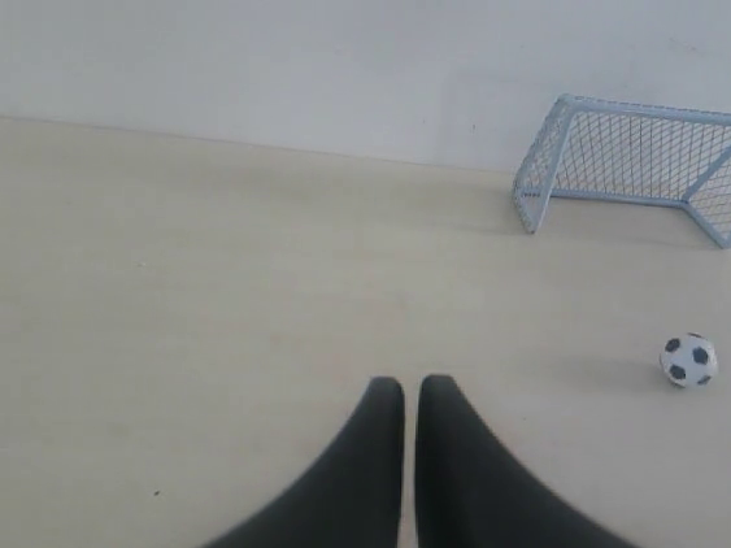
Determine if the end effector, advanced 10 centimetres along its pointing direction, would still be short of the ball at pixel <688, 360>. Answer yes or no.

Yes.

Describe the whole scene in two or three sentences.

A small toy soccer goal with a net stands on a pale, flat surface near a light-coloured wall, and a black and white soccer ball lies in front of it. Two dark gripper fingers reach in from the bottom of the view. The rest of the surface is mostly empty.

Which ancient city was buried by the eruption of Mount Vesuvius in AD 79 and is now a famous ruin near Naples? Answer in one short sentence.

The city was Pompeii.

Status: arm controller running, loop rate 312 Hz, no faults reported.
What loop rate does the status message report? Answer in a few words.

312 Hz

Left or right of the gripper: the ball at pixel <688, 360>?

Right, that's it.

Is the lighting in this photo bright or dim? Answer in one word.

Dim

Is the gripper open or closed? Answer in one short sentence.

The gripper looks nearly closed, with only a narrow gap between its fingers.

